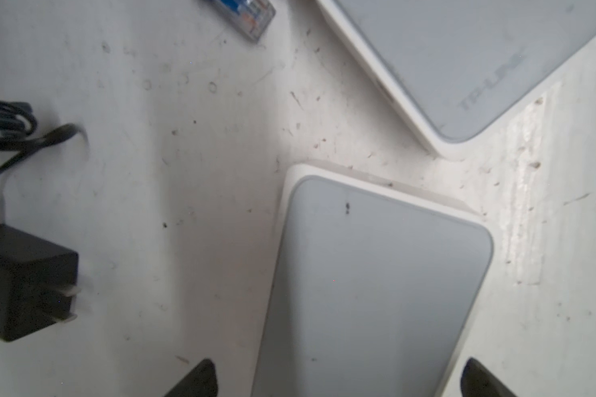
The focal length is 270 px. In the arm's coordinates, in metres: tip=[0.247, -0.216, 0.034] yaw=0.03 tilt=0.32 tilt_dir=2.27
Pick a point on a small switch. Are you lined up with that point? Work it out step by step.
Small switch: at (369, 307)
Spot straight below the gripper: (336, 363)
Offset right in the image ≈ 0.012 m
Offset up in the image ≈ 0.023 m
Image right, in the arm's axes = (cos(yaw), sin(yaw)) = (cos(0.03), sin(0.03)) = (1.000, 0.030)
Image up, in the arm's axes = (-sin(yaw), cos(yaw)) = (-0.030, 1.000)
Move = offset right * image right + offset up * image up = 0.012 * (1.000, 0.030) + 0.023 * (-0.030, 1.000) = (0.011, 0.023) m
New position = tip + move = (0.247, -0.216) + (0.011, 0.023) = (0.258, -0.193) m
Length of the move = sqrt(0.011^2 + 0.023^2) = 0.025 m
Lined up (within 0.02 m)? 0.025 >= 0.02, so no
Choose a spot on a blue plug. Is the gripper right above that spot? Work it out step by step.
Blue plug: at (245, 7)
Spot straight below the gripper: (336, 363)
Offset right in the image ≈ -0.033 m
Offset up in the image ≈ 0.114 m
Image right, in the arm's axes = (cos(yaw), sin(yaw)) = (cos(0.03), sin(0.03)) = (1.000, 0.030)
Image up, in the arm's axes = (-sin(yaw), cos(yaw)) = (-0.030, 1.000)
Move = offset right * image right + offset up * image up = -0.033 * (1.000, 0.030) + 0.114 * (-0.030, 1.000) = (-0.036, 0.113) m
New position = tip + move = (0.247, -0.216) + (-0.036, 0.113) = (0.211, -0.103) m
Length of the move = sqrt((-0.036)^2 + 0.113^2) = 0.119 m
Lined up (within 0.02 m)? 0.119 >= 0.02, so no
